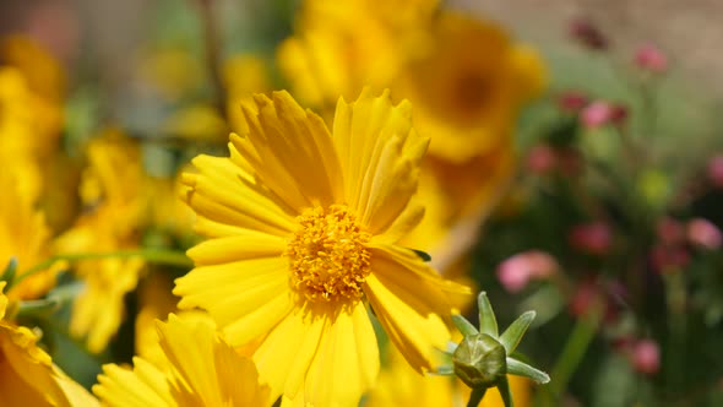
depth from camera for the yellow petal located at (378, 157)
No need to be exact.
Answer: 0.23 metres
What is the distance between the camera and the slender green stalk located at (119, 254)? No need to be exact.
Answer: 0.26 metres
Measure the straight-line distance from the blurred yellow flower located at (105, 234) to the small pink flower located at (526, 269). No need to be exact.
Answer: 0.09 metres
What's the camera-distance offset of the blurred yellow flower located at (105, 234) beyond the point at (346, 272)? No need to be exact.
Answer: 0.08 metres
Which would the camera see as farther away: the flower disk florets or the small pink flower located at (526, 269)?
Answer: the small pink flower
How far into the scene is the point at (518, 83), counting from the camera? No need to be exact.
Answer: 0.39 metres
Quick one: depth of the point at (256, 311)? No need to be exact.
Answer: 0.24 metres
